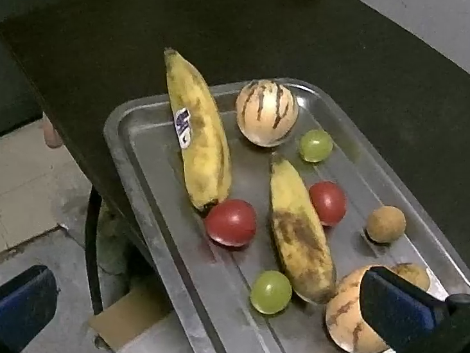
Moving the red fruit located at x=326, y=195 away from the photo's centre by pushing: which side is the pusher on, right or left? Left.
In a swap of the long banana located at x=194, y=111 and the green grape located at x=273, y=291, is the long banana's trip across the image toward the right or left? Right.
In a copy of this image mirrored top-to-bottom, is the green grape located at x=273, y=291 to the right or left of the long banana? Right.
